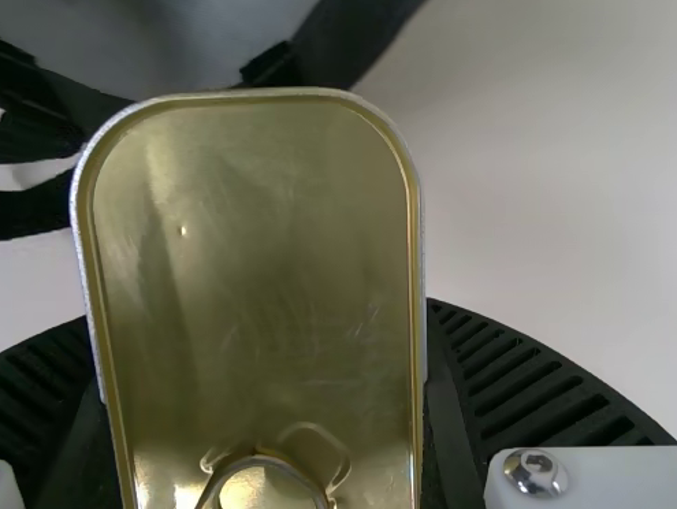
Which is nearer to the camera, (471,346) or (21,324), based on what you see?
(471,346)

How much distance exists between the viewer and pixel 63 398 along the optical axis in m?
0.08

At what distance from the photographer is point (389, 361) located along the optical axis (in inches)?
3.50

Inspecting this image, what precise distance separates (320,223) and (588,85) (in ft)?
0.67

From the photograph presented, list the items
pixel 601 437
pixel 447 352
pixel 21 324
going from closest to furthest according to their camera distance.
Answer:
pixel 601 437
pixel 447 352
pixel 21 324

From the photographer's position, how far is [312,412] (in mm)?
88

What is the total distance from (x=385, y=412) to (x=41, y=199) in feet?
0.63

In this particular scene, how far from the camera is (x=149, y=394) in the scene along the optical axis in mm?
85

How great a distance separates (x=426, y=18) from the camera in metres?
0.24

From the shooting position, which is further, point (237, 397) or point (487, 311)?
point (487, 311)

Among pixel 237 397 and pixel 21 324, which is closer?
pixel 237 397

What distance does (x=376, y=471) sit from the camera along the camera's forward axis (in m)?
0.09

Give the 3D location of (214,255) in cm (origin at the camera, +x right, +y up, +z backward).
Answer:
(-2.0, 0.0, -8.5)

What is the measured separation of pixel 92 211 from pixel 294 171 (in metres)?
0.03

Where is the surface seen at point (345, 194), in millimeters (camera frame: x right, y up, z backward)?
(1, 9, -86)

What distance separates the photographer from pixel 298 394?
88 millimetres

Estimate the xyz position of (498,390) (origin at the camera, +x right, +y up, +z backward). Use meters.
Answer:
(0.025, -0.021, -0.084)

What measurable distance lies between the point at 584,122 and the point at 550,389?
7.56 inches

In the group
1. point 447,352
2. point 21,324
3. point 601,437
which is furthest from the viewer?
point 21,324

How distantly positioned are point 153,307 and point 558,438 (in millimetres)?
63

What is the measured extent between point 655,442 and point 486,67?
7.82 inches

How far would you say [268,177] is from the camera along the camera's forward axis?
0.277ft

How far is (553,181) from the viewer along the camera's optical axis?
0.24 m
